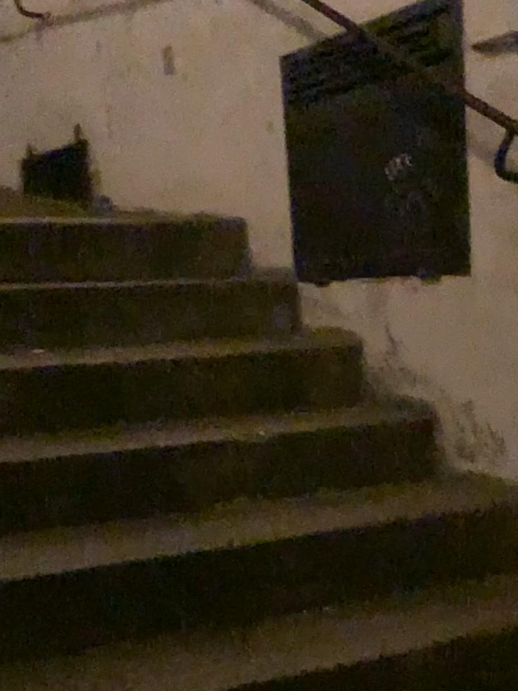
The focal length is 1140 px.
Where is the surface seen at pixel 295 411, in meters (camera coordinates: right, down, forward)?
(0.09, 0.17, 2.85)

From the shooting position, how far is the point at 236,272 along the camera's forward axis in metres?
3.42

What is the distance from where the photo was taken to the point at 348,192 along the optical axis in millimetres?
2995

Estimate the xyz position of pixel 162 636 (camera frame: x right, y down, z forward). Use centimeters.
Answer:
(-18, 55, 211)

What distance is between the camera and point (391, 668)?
6.71ft

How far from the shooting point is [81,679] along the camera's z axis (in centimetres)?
193

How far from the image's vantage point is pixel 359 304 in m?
2.99

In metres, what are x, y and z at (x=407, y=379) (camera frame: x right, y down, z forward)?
(0.37, 0.09, 2.83)

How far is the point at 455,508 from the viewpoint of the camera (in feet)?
8.11

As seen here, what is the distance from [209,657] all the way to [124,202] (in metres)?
2.47

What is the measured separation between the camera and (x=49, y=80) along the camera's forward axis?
4914mm

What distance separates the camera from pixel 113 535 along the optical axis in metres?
2.29

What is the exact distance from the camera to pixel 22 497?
2367mm

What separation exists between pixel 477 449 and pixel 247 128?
52.0 inches
